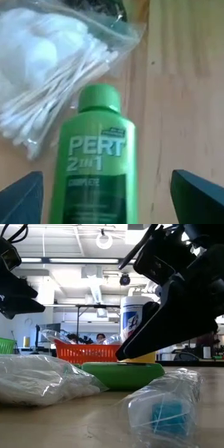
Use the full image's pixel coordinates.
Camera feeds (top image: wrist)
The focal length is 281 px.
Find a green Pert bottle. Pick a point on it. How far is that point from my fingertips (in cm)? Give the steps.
Where the fingertips would meet: pixel (112, 178), depth ≈ 10.9 cm
Green Pert bottle: pixel (93, 184), depth ≈ 11.6 cm
Forward = object depth − fingertip depth = 11.6 − 10.9 = 0.7 cm
Right of the fingertips ≈ -0.7 cm
Down from the fingertips ≈ 0.4 cm
Distance = √(forward² + right² + down²) = √(0.7² + (-0.7)² + 0.4²) = 1.1 cm
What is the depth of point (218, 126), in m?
0.156
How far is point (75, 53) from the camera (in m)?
0.160
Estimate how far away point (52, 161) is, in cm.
14.9
